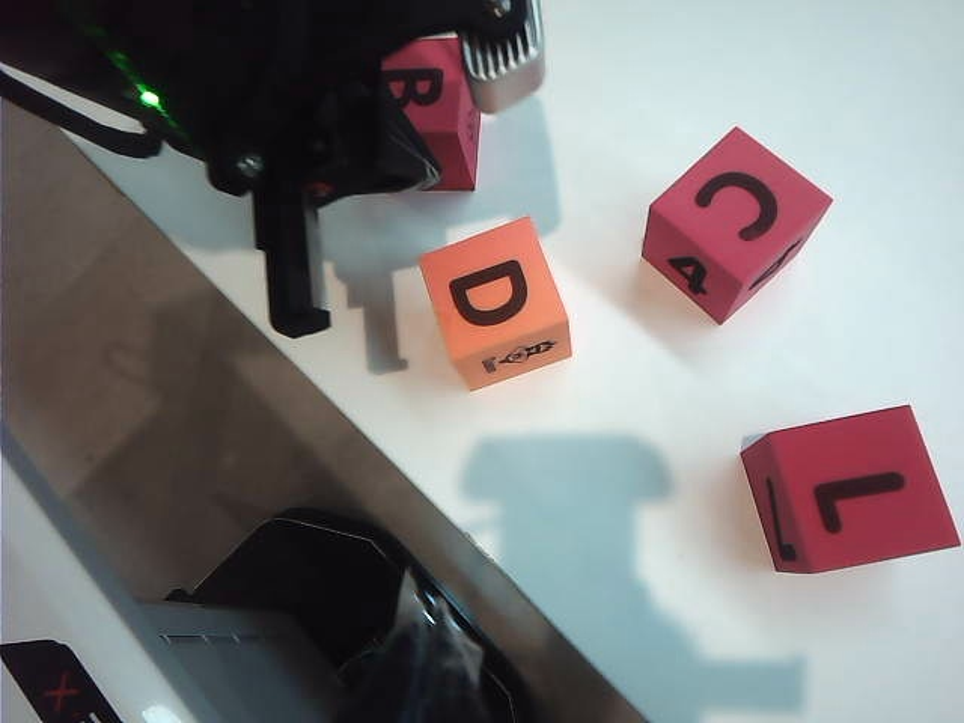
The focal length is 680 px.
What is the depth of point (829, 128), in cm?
33.5
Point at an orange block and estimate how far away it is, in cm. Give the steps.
Position in the image: (500, 312)
Endpoints: (472, 236), (521, 372)
Apparent span = √((521 − 472)² + (372 − 236)²) = 145 px
True span ≈ 6.5 cm
Distance from the camera = focal length × true span ÷ apparent span = 680 × 6.5 ÷ 145 = 30.5 cm
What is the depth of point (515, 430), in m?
0.315
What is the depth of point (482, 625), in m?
1.030
